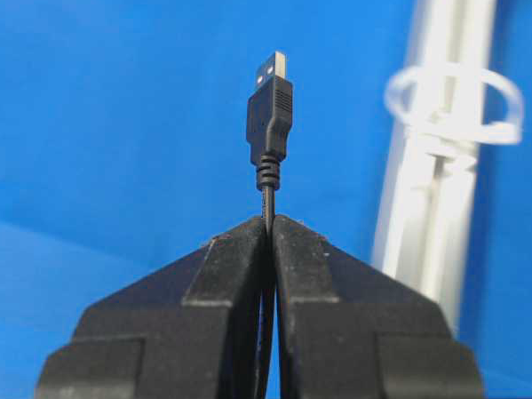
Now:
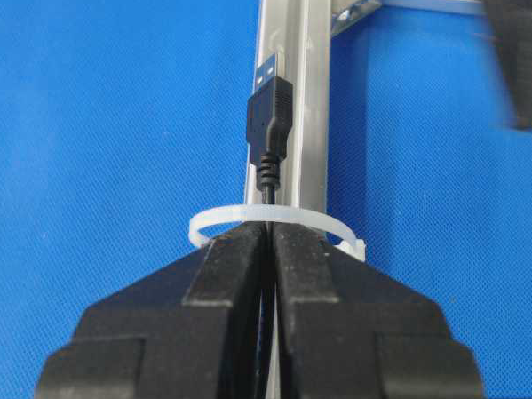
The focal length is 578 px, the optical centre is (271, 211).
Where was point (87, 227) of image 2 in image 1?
hidden
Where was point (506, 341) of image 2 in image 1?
out of view
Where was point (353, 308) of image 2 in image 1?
on the gripper
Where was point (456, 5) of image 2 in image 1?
out of view
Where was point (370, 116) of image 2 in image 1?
[509, 50]
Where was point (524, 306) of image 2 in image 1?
out of view
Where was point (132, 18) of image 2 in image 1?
out of view
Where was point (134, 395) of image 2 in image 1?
on the gripper
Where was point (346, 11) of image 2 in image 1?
out of view
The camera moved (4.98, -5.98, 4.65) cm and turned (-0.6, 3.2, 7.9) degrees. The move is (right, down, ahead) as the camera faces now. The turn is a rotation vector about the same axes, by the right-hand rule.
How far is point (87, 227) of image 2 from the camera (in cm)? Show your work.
Match in image 1: hidden, so can't triangulate
Depth ≈ 23.1 cm
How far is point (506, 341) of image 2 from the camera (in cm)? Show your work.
Match in image 1: out of view, so can't triangulate
Depth ≈ 22.8 cm
